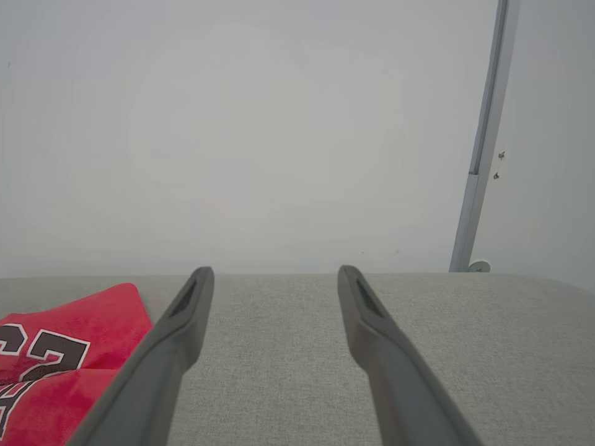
How far from the camera would you say the spot at (x=399, y=91) is? A rough figure will do. Spell it out.
fifty-one centimetres
Point to the pale wall.
(x=245, y=123)
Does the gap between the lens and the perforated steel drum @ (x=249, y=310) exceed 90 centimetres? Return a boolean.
perforated steel drum not found
Distance between the spot at (x=115, y=253) and the spot at (x=105, y=171) please
A rough figure will do. Spell it out.
seventeen centimetres
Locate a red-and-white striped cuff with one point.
no red-and-white striped cuff visible
